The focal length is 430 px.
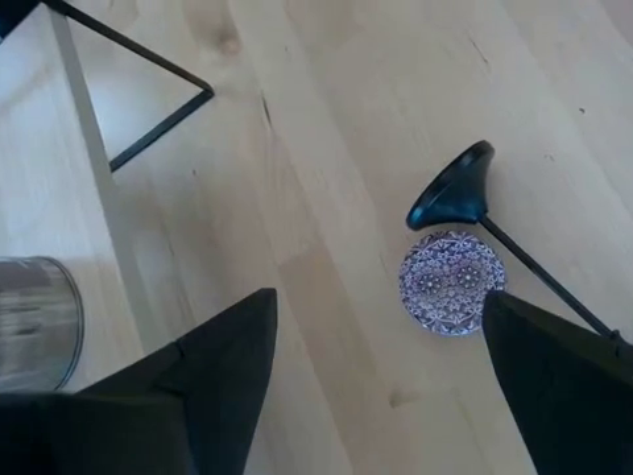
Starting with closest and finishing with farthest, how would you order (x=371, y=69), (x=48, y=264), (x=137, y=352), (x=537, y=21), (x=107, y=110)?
1. (x=137, y=352)
2. (x=48, y=264)
3. (x=537, y=21)
4. (x=371, y=69)
5. (x=107, y=110)

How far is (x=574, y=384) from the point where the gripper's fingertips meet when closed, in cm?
4.7

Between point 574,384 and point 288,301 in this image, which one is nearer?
point 574,384

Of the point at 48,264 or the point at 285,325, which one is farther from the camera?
the point at 285,325

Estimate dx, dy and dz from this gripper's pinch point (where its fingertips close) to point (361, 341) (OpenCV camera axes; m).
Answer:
(0.016, 0.057, 0.202)

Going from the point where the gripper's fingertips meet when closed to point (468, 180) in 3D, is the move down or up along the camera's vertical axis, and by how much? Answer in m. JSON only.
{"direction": "up", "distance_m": 0.050}

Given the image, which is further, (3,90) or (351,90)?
(351,90)

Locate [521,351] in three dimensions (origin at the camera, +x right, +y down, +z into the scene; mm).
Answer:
(42, 23, 85)

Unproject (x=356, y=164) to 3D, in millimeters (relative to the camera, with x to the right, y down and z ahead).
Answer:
(31, -56, 323)

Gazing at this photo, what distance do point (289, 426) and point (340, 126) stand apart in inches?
9.31

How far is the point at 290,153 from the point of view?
1.150 feet

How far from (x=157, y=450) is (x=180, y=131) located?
39.2 centimetres

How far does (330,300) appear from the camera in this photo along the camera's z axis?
325 mm

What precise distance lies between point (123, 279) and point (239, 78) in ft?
0.756

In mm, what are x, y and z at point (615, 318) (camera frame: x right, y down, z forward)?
(177, 48, 240)

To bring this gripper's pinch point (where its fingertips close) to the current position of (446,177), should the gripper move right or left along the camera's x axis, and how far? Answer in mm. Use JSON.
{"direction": "right", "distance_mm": 53}

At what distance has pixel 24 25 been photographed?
0.888ft

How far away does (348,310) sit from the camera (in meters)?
0.317

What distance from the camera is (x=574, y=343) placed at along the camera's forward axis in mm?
72

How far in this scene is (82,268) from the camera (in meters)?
0.231

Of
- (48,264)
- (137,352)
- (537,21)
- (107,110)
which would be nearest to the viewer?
(137,352)

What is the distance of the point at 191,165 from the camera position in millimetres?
398

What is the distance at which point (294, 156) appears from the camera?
1.143ft

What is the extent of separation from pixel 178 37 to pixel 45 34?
17.5cm

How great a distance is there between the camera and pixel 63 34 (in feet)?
0.862

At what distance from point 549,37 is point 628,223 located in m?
0.130

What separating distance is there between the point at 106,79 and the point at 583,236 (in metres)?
0.465
